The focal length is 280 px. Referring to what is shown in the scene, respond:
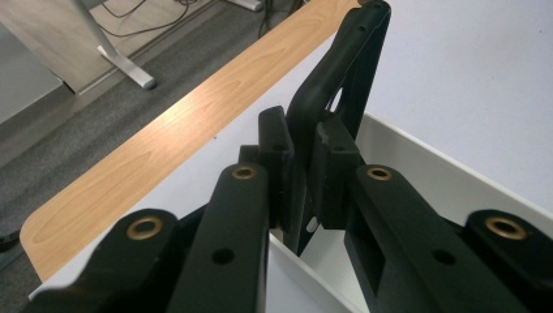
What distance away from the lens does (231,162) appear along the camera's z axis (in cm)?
27.9

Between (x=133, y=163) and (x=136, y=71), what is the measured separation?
4.290ft

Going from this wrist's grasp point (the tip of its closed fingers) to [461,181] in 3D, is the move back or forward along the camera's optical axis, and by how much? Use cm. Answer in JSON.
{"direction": "forward", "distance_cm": 4.4}

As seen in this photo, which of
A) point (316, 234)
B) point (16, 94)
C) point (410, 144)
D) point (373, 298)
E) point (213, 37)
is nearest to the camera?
point (373, 298)

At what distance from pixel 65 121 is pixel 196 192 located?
4.621ft

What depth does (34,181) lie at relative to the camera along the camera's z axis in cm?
115.1

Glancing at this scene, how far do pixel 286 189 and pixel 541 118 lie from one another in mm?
312

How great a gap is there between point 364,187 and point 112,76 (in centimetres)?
170.6

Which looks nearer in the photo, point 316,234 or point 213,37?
point 316,234

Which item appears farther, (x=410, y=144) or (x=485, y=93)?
(x=485, y=93)

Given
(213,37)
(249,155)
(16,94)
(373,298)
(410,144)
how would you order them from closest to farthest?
(373,298) < (249,155) < (410,144) < (16,94) < (213,37)

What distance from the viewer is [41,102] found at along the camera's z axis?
1.309m

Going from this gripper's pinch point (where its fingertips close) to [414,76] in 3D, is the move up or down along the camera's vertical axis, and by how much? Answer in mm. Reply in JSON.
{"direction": "up", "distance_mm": 86}

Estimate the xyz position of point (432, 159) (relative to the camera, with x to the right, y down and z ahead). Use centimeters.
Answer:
(8.7, 0.2, 15.7)

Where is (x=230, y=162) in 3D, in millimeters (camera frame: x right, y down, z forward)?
(-46, 6, 279)

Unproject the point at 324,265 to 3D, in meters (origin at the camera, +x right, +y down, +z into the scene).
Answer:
(0.036, 0.083, 0.215)

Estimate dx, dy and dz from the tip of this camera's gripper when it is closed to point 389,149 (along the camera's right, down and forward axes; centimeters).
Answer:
(6.6, 0.0, 6.9)

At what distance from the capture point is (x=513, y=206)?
13.8 centimetres

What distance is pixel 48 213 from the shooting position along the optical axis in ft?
0.964

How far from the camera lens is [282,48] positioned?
15.85 inches

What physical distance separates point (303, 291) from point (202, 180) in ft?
0.440

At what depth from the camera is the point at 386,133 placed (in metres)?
0.169

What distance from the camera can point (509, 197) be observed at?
0.447 feet

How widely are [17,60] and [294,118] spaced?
1545 millimetres

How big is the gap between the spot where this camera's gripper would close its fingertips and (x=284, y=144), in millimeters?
18

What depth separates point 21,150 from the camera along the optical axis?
1.246 metres
